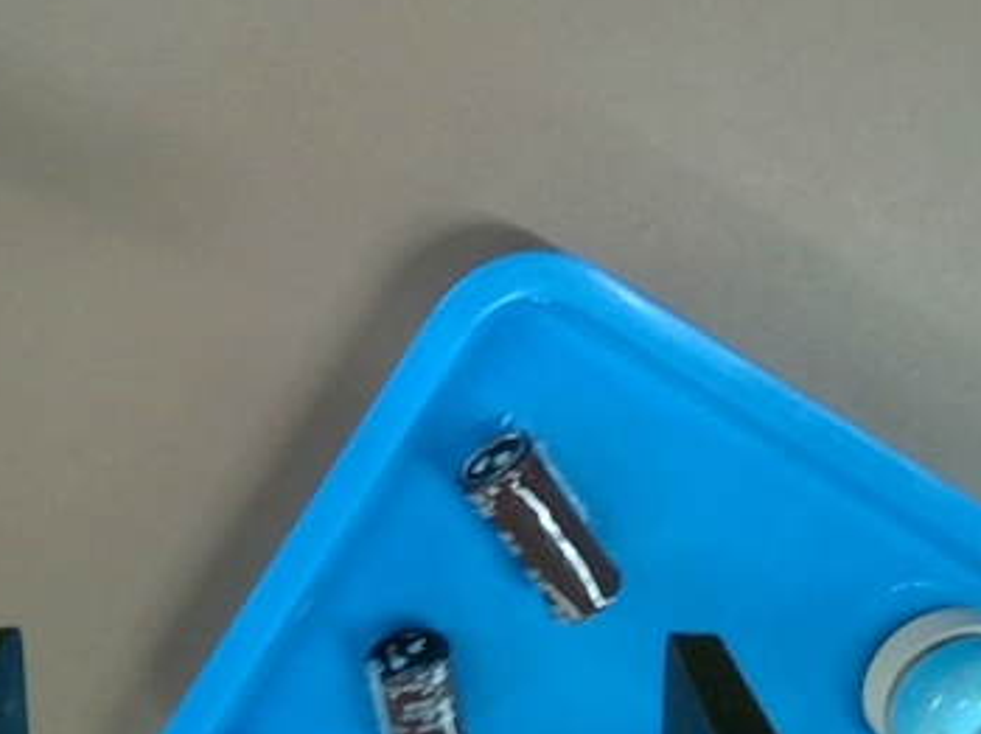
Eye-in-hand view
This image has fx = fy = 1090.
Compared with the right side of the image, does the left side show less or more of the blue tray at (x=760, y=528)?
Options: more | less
less
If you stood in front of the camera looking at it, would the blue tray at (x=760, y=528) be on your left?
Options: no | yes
yes
